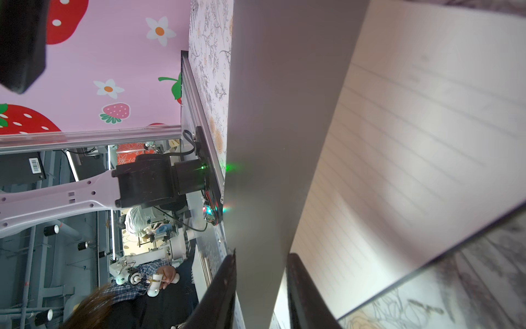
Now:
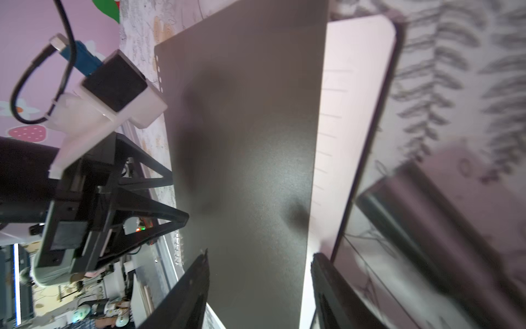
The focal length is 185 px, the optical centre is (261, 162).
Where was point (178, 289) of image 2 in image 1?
on the gripper
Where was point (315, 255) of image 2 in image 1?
moved
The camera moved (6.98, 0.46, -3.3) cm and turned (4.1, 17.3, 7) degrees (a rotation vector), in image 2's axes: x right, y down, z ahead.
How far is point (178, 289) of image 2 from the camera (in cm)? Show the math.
Same point in image 1: it moves with the camera, so can't triangulate
Depth ≈ 7.1 cm
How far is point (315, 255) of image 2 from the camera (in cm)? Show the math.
Same point in image 1: it moved, so can't triangulate
Depth ≈ 9.2 cm
